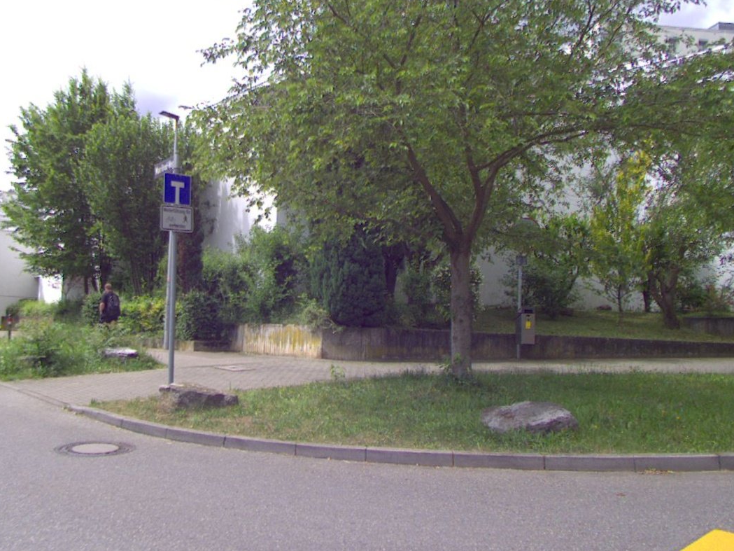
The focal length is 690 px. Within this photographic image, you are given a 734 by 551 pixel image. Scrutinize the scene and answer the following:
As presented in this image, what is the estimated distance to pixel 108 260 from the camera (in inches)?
1063

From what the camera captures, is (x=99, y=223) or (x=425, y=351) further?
(x=99, y=223)

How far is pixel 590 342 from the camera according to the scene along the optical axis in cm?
1787

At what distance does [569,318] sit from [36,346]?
1452cm

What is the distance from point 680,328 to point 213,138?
16646 mm

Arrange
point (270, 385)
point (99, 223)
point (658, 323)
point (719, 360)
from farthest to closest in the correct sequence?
point (99, 223) > point (658, 323) > point (719, 360) > point (270, 385)

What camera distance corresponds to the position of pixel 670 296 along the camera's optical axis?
20.6 metres

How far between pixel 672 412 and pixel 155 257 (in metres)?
18.3

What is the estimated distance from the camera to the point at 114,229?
21.8m

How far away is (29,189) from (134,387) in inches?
838

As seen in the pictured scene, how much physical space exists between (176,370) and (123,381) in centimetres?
173

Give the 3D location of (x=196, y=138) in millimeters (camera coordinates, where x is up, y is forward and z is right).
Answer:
(1566, 8075, -2017)

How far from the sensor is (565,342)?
1770 centimetres

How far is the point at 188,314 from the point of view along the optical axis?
716 inches

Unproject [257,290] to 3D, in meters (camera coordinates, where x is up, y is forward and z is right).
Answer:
(-0.38, 17.44, -2.80)

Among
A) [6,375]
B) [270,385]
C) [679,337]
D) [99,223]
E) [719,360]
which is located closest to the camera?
[270,385]

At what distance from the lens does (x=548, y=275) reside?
19651 mm

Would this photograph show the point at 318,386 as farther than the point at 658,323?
No

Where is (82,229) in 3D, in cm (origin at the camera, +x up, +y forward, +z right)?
(177, 2631, -1130)

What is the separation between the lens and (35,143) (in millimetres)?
27622

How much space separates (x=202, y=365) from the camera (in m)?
13.9

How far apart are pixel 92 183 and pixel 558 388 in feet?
53.7

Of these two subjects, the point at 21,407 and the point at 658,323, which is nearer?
the point at 21,407
